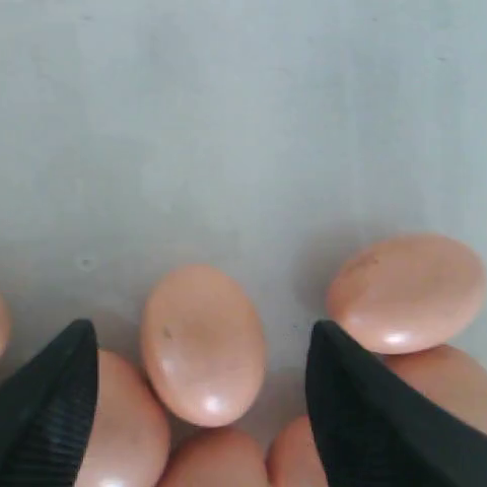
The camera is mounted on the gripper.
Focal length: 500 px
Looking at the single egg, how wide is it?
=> 4.2 centimetres
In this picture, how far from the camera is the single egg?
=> Maybe 16.1 centimetres.
